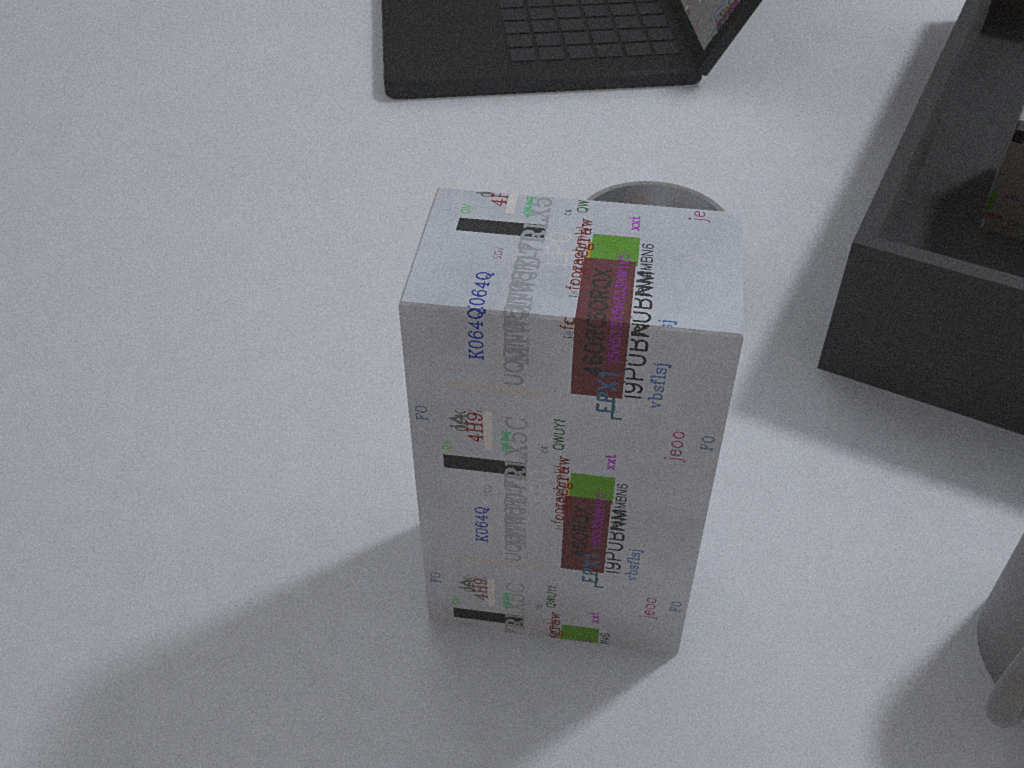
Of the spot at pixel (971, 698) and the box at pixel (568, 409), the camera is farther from the spot at pixel (971, 698).
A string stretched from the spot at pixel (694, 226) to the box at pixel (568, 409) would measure 6.7 cm.
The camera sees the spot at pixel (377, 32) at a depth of 74.9 cm.
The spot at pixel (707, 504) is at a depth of 33.8 cm.
